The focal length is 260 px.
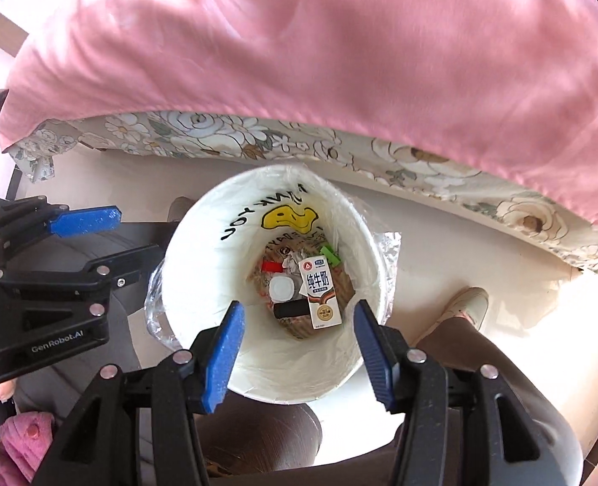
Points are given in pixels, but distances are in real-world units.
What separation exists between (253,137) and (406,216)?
1.233 ft

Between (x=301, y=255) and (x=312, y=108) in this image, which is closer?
(x=312, y=108)

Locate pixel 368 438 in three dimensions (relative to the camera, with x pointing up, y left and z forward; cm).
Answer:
(-49.4, -17.7, 50.1)

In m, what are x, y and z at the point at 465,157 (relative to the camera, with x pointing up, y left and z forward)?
(0.053, -0.102, 0.128)

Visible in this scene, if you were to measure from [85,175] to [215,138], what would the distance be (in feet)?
3.04

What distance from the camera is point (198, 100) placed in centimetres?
15.9

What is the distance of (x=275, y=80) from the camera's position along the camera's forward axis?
12.5cm

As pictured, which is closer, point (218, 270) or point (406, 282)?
point (218, 270)

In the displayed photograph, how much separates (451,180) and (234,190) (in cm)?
23.0

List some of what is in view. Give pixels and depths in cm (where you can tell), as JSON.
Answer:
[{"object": "milk carton", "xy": [321, 292], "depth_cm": 43.6}, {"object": "pink slipper", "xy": [19, 441]}, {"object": "white round lid", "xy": [281, 288], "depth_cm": 47.8}]

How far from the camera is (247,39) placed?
9.9 cm

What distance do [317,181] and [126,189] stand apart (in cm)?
72.9

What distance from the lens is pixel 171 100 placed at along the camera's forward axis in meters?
0.16

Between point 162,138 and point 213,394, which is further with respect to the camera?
point 162,138

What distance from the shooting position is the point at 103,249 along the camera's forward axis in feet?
0.86

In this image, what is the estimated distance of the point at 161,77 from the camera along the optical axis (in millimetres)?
137

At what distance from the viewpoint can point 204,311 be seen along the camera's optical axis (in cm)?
32.0

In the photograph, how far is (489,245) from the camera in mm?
462
